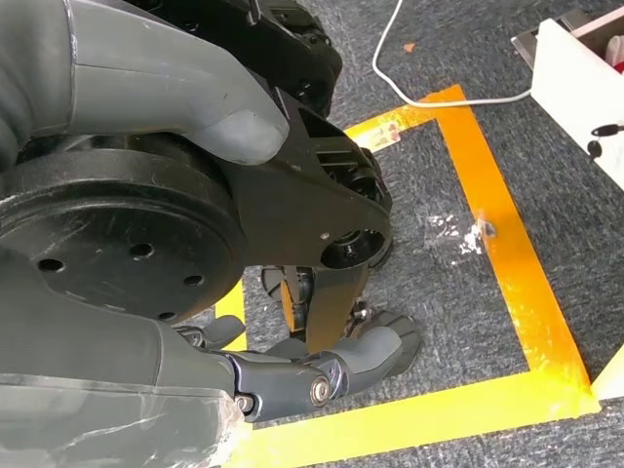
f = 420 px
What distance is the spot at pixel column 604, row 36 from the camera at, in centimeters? 58.2
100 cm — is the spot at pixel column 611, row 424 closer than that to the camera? Yes.
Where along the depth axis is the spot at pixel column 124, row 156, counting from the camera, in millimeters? 135
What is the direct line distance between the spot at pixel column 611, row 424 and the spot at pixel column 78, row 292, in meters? 0.557
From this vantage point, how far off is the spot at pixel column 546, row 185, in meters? 0.622
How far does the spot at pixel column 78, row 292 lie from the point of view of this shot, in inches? 5.8
